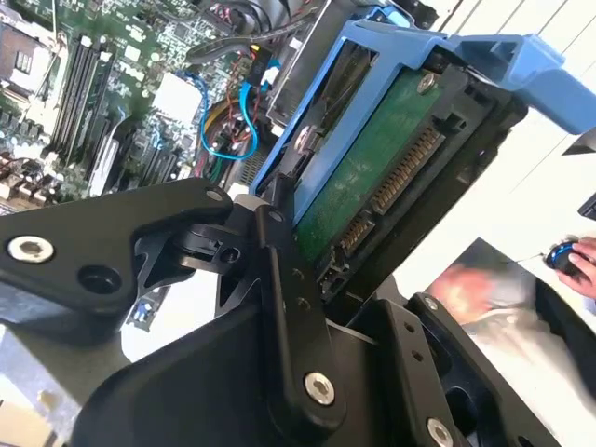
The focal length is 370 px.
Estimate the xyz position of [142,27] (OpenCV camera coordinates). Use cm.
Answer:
(-16.0, -20.1, 37.7)

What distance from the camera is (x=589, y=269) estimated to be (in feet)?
2.12

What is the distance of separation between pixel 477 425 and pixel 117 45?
44.4 cm

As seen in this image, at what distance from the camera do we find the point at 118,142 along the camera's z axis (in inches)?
14.77

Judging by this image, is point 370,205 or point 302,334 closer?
point 302,334

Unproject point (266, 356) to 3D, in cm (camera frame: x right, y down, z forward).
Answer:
(-0.6, 2.6, 7.1)

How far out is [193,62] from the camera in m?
0.25

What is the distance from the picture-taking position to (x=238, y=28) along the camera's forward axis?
37.9 cm

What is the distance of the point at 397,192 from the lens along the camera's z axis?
0.335 ft

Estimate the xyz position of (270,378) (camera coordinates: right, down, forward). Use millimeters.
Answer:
(-5, 28, 66)

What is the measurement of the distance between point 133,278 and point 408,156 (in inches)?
2.89

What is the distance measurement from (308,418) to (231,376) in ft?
0.05

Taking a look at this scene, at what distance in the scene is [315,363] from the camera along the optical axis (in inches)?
2.71

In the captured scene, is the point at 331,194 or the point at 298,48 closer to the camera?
the point at 331,194

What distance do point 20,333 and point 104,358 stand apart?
0.54 inches

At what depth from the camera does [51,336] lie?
0.205 feet

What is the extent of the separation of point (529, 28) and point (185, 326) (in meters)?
0.61

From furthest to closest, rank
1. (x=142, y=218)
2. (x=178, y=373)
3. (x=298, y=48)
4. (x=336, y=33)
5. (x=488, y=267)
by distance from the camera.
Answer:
(x=488, y=267)
(x=298, y=48)
(x=336, y=33)
(x=142, y=218)
(x=178, y=373)

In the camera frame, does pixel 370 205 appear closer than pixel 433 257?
Yes

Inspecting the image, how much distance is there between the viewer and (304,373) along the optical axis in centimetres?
6.6

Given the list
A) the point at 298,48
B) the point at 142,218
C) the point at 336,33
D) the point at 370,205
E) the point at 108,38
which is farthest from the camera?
the point at 108,38

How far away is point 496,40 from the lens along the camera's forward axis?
83mm

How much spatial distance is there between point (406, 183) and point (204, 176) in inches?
12.67
